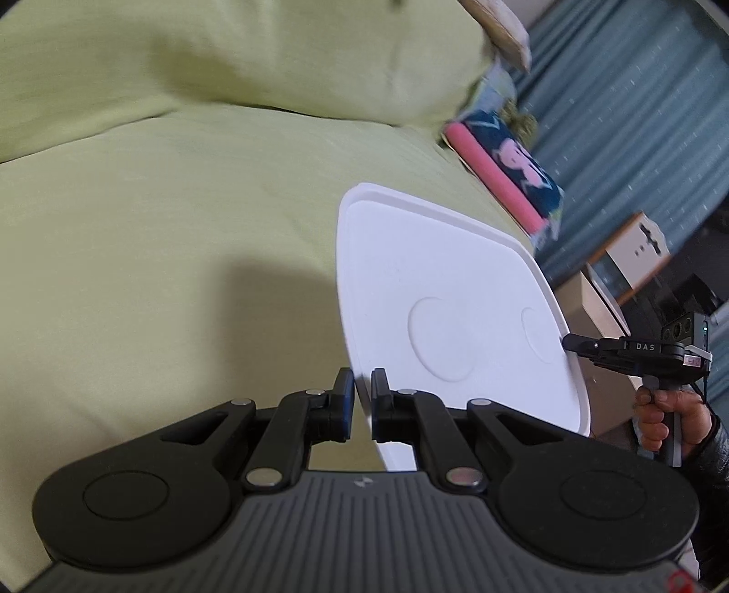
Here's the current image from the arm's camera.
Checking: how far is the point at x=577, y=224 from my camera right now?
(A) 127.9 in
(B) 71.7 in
(B) 71.7 in
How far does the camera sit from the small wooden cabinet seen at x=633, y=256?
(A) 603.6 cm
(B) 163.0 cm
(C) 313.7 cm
(B) 163.0 cm
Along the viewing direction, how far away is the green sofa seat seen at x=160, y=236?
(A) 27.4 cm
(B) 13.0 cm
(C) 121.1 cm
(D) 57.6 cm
(A) 27.4 cm
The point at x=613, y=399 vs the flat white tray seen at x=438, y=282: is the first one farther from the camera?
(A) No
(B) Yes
(B) Yes
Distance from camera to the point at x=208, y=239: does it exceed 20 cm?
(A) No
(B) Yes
(B) Yes
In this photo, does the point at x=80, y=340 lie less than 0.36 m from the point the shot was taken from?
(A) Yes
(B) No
(A) Yes
